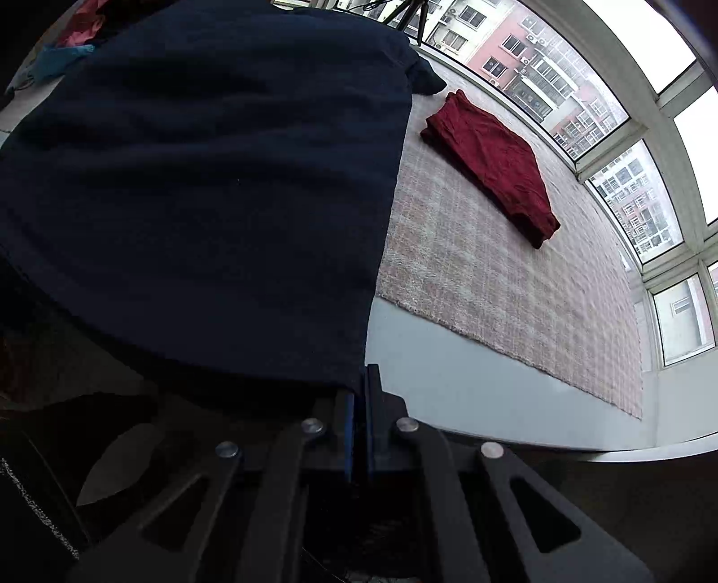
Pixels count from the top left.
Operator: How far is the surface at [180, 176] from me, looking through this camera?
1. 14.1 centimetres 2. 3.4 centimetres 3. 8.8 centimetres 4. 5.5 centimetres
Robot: 1
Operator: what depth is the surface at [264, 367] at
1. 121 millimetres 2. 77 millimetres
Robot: 1
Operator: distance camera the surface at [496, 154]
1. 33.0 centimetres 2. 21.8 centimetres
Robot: 1
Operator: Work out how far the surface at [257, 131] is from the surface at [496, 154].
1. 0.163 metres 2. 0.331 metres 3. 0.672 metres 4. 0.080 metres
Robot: 2
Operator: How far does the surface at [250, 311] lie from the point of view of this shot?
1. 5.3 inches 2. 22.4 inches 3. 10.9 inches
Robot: 1
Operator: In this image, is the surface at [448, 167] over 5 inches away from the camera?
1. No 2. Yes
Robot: 2
